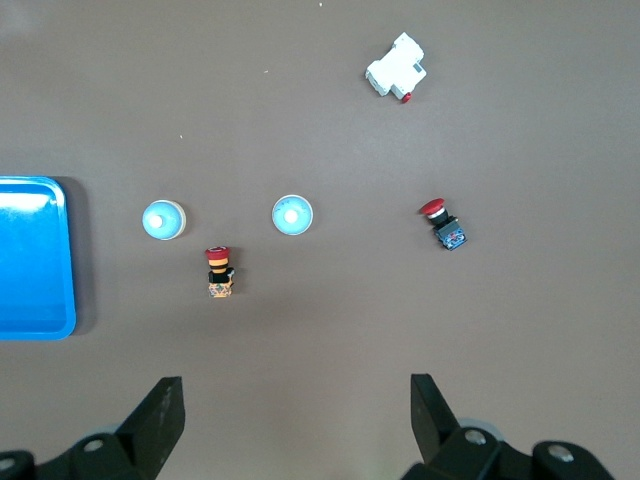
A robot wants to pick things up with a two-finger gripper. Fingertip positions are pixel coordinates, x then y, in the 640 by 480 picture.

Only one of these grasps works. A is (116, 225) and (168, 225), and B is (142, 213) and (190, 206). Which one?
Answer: B

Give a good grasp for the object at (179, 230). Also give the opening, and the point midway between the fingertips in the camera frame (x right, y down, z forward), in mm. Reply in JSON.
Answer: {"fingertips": [[162, 194], [173, 243]], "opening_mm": 79, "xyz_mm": [-245, -36, 612]}

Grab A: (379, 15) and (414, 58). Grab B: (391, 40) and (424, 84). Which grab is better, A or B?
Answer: B

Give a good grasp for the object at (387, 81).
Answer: [[372, 57], [422, 90]]

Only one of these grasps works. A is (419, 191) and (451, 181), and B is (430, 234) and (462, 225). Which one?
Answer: B

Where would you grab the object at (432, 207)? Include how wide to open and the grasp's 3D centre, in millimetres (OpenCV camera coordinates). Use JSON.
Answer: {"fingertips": [[426, 233], [458, 214]], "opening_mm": 57, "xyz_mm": [190, -28, 613]}

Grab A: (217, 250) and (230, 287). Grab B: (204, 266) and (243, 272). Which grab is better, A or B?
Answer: B

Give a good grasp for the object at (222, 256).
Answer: [[205, 271], [241, 268]]

